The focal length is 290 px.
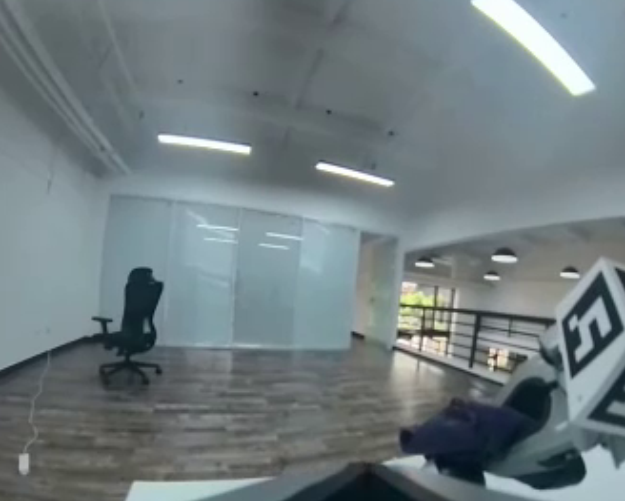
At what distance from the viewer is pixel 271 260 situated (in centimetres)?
452.4

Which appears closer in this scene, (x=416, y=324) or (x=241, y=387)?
(x=241, y=387)

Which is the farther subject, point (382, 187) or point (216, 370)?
point (382, 187)

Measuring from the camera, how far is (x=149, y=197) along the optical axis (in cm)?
412.1

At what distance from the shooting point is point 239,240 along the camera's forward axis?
4.427 meters

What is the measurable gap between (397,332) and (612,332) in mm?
5114

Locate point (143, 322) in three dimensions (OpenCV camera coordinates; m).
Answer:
(-1.589, 0.601, 2.496)

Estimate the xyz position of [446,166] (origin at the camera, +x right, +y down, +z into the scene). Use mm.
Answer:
(2127, -1452, 4474)

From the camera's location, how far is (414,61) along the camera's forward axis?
2.850 metres

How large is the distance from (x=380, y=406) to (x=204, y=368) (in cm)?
198.2

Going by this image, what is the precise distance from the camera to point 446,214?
14.230ft

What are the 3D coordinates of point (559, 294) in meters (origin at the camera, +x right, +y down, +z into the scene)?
(4.440, 0.559, 4.075)

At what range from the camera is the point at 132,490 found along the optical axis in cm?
24.5

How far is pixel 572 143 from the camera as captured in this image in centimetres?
248.1

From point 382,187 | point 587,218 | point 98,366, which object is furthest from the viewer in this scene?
point 382,187

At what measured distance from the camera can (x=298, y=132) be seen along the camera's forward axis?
14.046ft

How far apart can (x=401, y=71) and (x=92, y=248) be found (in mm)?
4405

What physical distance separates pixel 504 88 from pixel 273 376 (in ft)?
13.347

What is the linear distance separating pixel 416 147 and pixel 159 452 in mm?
4825

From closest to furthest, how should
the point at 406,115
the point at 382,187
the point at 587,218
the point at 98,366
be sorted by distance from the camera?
the point at 587,218, the point at 98,366, the point at 406,115, the point at 382,187

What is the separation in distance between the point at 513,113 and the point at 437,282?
3075mm

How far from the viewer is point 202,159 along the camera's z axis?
4.421 metres

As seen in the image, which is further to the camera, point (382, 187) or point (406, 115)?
point (382, 187)
